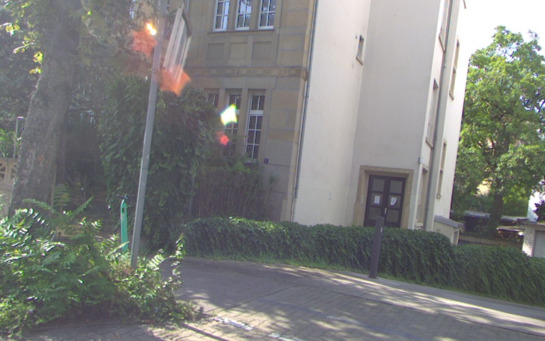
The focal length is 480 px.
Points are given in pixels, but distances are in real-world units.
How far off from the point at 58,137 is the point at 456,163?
2557 cm

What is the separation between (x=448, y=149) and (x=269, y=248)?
585 inches

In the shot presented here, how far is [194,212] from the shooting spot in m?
14.3

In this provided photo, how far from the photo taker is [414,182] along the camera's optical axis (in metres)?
18.7

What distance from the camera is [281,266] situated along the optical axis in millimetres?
9566

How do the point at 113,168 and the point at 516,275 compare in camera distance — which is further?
the point at 516,275

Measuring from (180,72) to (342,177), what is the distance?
1355cm

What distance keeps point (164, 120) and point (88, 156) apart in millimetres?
6556

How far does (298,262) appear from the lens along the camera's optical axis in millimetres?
10394

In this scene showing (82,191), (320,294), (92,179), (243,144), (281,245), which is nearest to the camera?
(320,294)

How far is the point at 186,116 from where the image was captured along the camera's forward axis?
854 centimetres

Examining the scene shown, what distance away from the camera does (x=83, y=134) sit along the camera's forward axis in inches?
562

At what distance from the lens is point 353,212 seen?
19606mm

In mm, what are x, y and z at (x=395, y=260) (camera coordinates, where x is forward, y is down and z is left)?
(12757, 2301, -3280)

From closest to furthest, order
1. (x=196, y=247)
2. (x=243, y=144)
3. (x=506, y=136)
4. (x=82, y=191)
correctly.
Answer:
(x=196, y=247)
(x=82, y=191)
(x=243, y=144)
(x=506, y=136)

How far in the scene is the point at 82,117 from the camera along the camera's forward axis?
46.6ft

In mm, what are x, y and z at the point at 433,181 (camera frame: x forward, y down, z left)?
(20792, 462, -6939)

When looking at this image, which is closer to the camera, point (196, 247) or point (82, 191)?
point (196, 247)

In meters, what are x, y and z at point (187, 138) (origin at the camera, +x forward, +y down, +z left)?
(8.76, -0.54, 1.53)

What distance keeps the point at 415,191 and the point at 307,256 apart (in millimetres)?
9002

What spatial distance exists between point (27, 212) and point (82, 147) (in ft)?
30.4

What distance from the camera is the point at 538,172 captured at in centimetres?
2594

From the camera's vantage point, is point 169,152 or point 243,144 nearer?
point 169,152
